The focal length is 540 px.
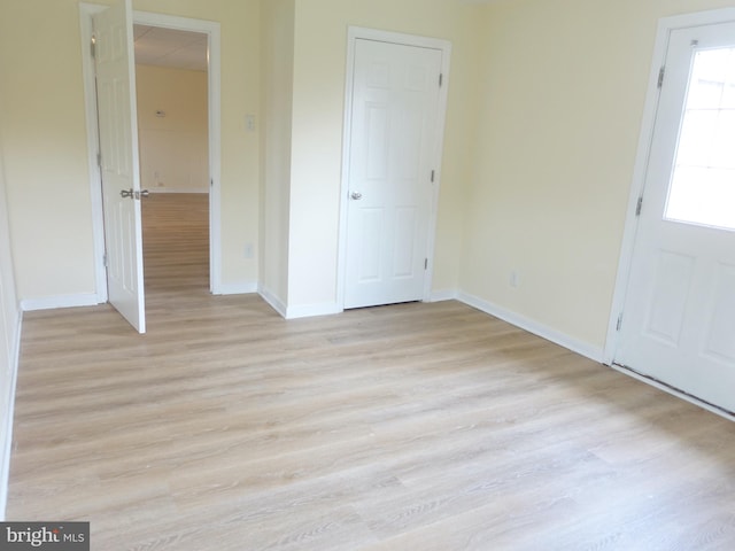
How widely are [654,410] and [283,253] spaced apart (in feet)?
8.87

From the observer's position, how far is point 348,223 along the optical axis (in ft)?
14.0

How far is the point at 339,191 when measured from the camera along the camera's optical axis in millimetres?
4160

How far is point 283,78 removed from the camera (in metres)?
4.01

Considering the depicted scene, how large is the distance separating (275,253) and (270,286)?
1.04 ft

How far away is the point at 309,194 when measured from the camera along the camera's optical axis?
13.3 feet

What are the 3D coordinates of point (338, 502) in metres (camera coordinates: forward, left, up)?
(2.11, 0.11, -0.88)

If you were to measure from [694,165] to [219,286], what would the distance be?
3.59m

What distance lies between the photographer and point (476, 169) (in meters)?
4.62

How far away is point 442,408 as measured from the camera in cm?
291

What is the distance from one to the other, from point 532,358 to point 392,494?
1807 millimetres

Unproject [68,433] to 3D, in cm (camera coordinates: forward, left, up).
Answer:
(248, 137, -72)

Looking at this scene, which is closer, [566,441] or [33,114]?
[566,441]

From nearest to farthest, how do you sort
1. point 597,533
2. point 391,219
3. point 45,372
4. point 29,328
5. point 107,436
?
point 597,533, point 107,436, point 45,372, point 29,328, point 391,219

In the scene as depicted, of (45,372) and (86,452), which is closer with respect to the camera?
(86,452)

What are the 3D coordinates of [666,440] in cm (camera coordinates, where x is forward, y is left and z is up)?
(267, -147, -81)

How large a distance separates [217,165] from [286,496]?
3074 mm

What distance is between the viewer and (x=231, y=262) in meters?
4.69

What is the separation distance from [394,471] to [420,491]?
0.56 feet

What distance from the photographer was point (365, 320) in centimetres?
424

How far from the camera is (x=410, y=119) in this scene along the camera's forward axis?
4305 mm

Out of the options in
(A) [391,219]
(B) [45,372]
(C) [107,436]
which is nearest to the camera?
(C) [107,436]

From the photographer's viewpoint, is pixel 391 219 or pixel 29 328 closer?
pixel 29 328
